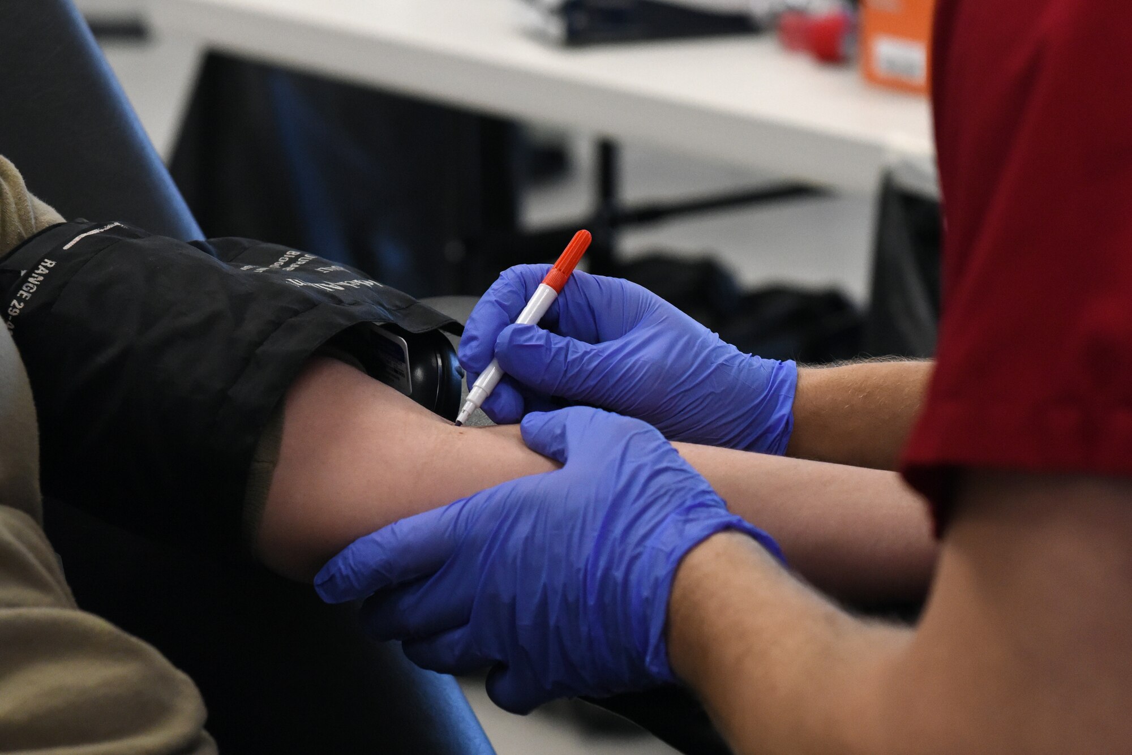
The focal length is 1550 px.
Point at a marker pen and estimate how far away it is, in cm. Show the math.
Location: (528, 317)
Endpoints: (456, 425), (587, 231)
Size in pixels = sqrt((587 - 456)**2 + (425 - 231)**2) = 234 px
Real size ~ 11.8 cm
Distance = focal length * real size / size in pixels = 1550 * 11.8 / 234 = 78.2 cm
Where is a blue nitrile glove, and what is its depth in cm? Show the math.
Location: (545, 566)
Endpoints: (369, 630), (722, 501)
Size in pixels = sqrt((722 - 369)**2 + (630 - 501)**2) = 376 px
Real size ~ 16.5 cm
Distance = focal length * real size / size in pixels = 1550 * 16.5 / 376 = 68.0 cm
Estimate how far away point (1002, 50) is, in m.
0.514
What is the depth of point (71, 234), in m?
0.711
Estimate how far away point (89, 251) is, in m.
0.702
